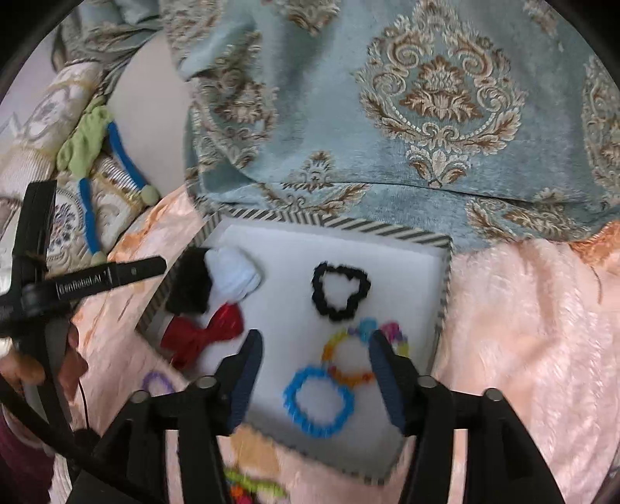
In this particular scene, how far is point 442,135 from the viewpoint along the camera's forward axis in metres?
0.223

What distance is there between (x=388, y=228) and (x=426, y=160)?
0.368ft

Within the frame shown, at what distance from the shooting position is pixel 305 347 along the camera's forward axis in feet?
0.727

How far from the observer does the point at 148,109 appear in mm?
407

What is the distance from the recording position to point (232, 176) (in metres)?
0.406

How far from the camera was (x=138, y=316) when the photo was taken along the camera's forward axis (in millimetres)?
286

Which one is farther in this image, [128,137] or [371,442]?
[128,137]

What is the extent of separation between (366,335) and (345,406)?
6.8cm

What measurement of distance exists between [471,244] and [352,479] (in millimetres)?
259

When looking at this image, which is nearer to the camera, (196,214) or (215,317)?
(215,317)

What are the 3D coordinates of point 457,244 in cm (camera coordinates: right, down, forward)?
(16.3, -3.4, 23.2)

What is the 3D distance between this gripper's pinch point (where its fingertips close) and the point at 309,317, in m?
0.111

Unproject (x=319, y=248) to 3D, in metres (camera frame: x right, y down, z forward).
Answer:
(0.008, -0.032, 0.289)

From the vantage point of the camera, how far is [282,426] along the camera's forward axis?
0.180m

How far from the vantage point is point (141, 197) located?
2.088 ft

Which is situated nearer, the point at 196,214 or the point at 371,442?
the point at 371,442

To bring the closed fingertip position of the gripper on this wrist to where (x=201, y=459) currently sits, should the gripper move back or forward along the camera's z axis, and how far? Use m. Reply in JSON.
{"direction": "back", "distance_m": 0.087}

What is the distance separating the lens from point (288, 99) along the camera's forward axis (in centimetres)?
27.1

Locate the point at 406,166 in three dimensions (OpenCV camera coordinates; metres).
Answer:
(0.119, -0.137, 0.263)

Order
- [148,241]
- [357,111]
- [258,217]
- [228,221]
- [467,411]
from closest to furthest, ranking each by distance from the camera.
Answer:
[467,411], [357,111], [258,217], [228,221], [148,241]

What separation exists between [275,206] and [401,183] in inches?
7.70

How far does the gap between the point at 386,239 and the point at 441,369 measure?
0.486 ft

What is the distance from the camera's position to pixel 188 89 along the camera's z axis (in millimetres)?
338

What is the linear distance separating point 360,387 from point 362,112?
1.024 feet

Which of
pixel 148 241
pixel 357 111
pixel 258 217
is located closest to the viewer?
pixel 357 111

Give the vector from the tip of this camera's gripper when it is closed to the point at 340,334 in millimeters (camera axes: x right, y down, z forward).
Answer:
(25, 19, 90)

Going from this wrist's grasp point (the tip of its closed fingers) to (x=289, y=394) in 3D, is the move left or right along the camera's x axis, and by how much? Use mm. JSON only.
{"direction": "left", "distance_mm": 22}
